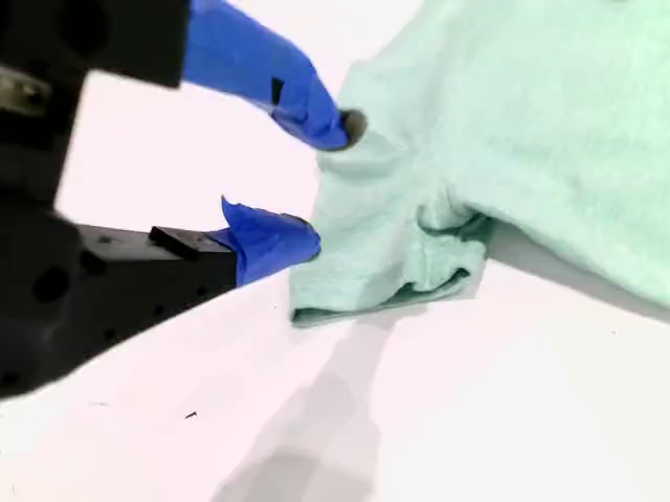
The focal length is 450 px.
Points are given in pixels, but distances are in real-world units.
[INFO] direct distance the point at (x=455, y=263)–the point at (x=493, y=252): 0.6 in
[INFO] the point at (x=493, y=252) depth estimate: 6.8 in
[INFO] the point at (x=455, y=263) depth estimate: 6.9 in
